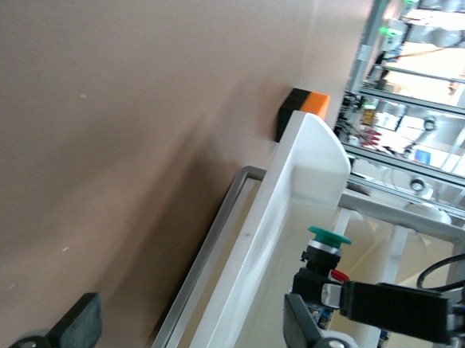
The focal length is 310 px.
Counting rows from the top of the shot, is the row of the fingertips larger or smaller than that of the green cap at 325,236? Larger
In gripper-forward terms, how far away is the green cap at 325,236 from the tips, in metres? About 0.155 m
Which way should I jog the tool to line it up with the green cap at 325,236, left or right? Right
